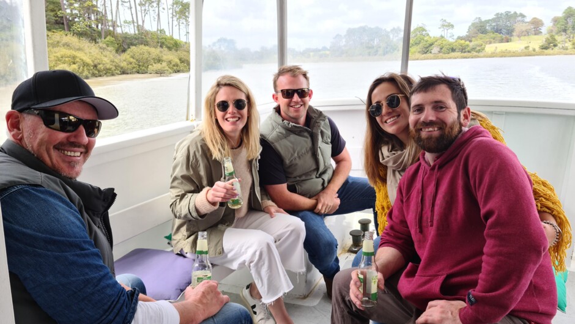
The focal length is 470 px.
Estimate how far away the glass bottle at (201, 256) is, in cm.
202.1
